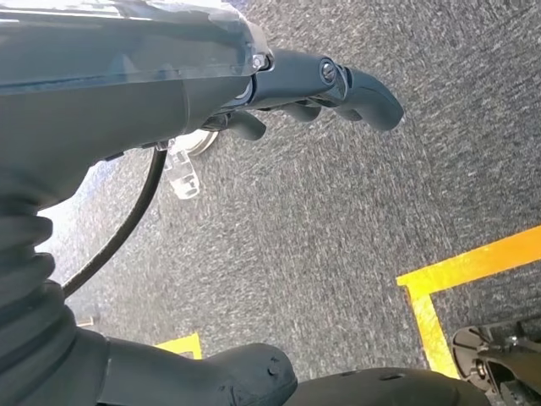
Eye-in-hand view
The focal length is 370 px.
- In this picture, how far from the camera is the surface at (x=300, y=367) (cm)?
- 45.2 cm.
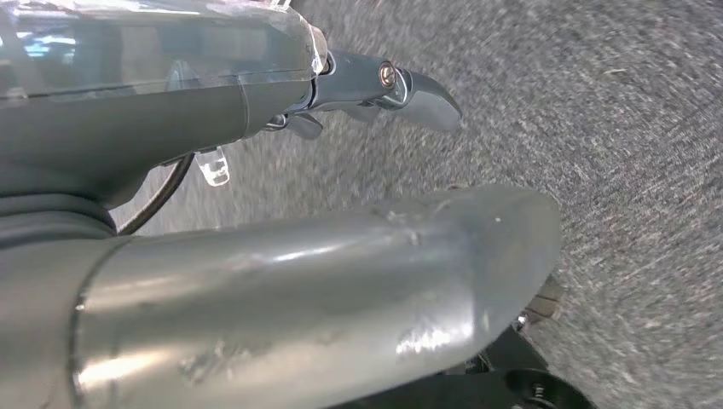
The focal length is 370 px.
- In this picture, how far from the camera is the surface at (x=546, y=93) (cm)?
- 30.6 cm.
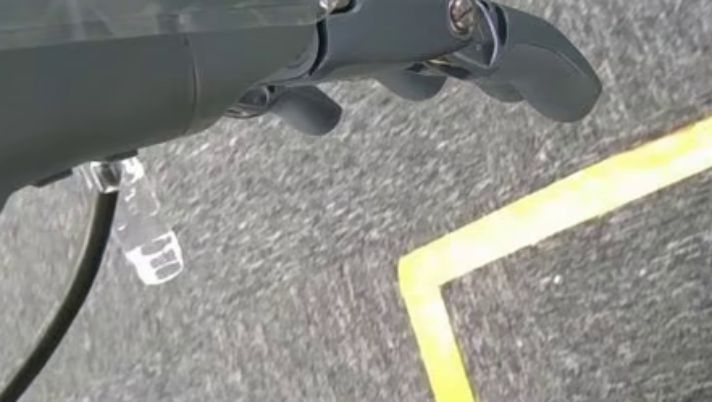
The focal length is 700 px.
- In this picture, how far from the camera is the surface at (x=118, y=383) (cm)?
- 59.0 cm.
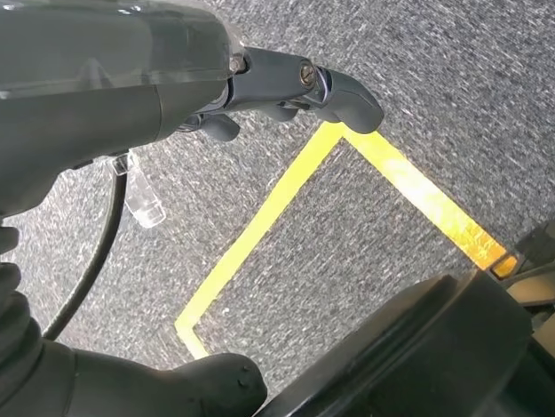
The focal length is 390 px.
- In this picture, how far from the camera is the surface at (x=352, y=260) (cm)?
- 37.4 cm.
